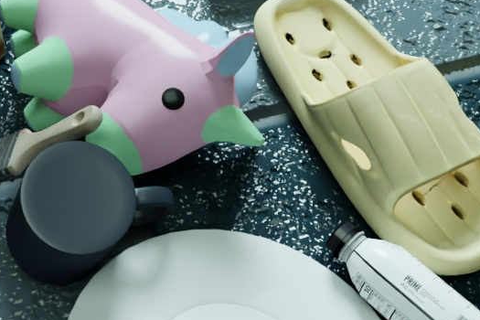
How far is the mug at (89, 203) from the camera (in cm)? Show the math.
Endpoints: (38, 279), (162, 186)
True size: about 10.0 cm
Size in the image = sqrt((162 - 38)^2 + (279 - 186)^2) = 155 px
Focal length: about 840 px
Depth = focal length * true size / size in the image = 840 * 10.0 / 155 = 54.2 cm
